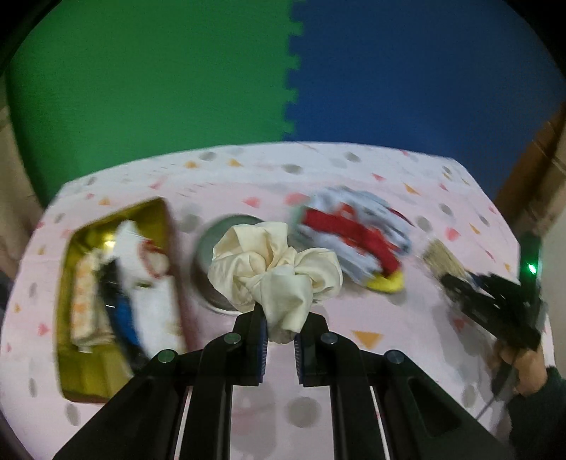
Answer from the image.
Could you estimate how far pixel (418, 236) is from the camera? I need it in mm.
about 294 mm
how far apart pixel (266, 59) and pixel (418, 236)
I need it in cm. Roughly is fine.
about 41 cm
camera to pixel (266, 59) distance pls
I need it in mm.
about 300 mm
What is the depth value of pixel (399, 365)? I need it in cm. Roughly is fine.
about 6 cm
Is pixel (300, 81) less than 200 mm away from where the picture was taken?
no
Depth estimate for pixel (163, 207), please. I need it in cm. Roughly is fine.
about 24 cm
